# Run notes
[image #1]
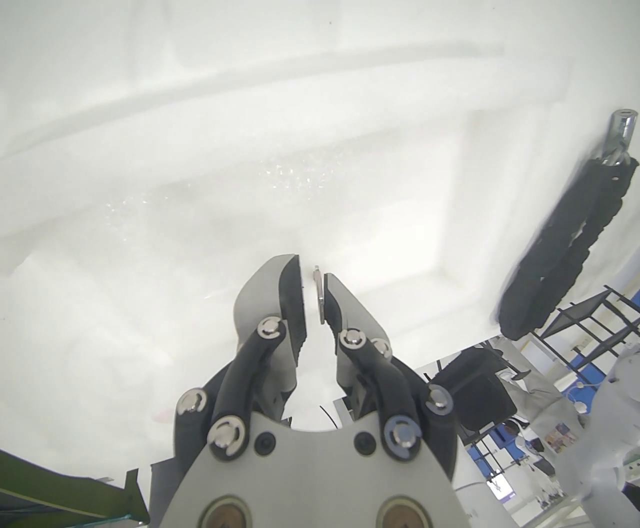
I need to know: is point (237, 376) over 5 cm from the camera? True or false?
true
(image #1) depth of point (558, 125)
about 16.5 cm
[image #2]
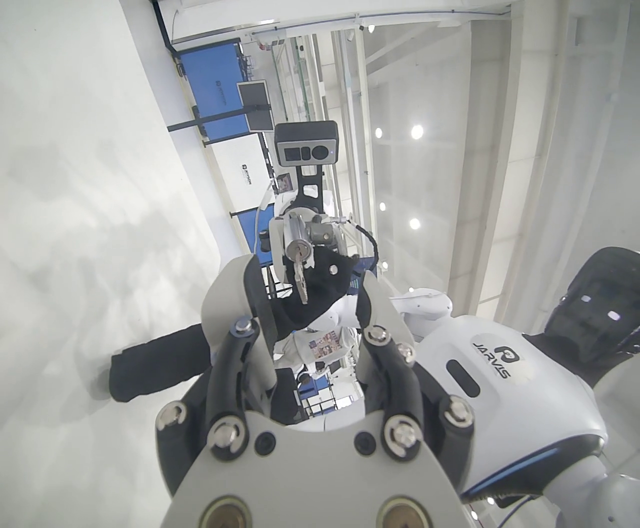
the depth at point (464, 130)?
about 373.3 cm
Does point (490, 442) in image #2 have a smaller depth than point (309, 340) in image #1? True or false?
false
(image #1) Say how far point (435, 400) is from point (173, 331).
about 15.4 cm
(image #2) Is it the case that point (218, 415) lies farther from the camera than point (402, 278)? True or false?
false
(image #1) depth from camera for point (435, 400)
about 7.2 cm
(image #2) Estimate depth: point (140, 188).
about 33.5 cm
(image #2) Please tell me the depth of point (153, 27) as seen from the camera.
about 272.0 cm
